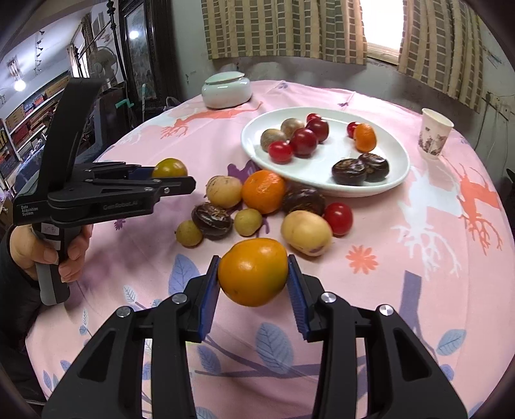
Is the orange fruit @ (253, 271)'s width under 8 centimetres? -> yes
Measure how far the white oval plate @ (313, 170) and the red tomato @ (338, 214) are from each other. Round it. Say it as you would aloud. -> nine centimetres
